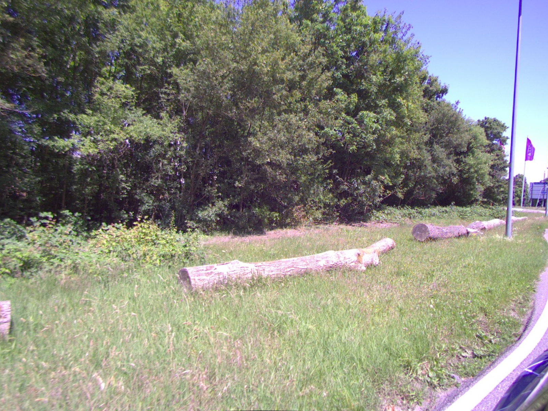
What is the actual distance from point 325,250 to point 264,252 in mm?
1373

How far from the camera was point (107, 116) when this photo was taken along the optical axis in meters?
9.25

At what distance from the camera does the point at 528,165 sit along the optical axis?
2347 inches

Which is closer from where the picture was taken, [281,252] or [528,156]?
[281,252]

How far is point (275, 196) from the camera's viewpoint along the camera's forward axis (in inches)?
502

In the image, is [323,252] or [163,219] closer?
[323,252]

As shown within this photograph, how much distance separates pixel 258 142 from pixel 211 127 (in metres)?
3.10

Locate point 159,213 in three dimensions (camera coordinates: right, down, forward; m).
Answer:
(-4.25, 0.28, 12.40)

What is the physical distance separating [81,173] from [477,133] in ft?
87.3

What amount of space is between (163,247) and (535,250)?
947 cm

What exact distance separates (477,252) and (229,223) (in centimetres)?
840

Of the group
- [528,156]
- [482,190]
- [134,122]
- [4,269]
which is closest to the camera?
[4,269]

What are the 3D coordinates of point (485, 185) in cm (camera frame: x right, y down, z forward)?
(1672, -150, 2755)

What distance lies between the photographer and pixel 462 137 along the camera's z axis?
24.2 m

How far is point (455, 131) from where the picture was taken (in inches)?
894

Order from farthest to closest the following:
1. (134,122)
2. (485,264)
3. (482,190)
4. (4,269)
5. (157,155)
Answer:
(482,190)
(157,155)
(134,122)
(485,264)
(4,269)

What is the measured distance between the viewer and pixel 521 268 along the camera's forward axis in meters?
6.76

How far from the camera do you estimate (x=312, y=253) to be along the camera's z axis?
7550mm

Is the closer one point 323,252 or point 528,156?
point 323,252

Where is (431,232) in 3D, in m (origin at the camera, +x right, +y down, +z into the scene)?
(4.75, 0.79, 10.48)

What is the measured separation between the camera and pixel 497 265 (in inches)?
281

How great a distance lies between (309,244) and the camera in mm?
8849

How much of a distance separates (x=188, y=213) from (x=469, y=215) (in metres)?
19.5
